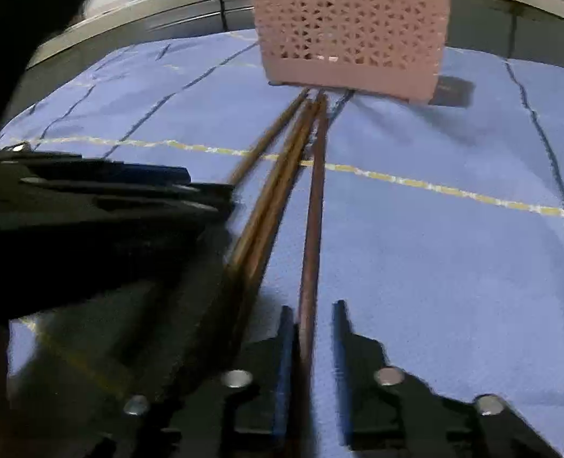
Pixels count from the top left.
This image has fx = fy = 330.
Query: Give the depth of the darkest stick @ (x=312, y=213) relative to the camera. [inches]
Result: It's about 6.5 inches away.
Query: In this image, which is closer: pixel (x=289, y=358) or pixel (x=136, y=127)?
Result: It looks like pixel (x=289, y=358) is nearer.
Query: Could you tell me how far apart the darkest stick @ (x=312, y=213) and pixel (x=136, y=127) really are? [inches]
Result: approx 7.6 inches
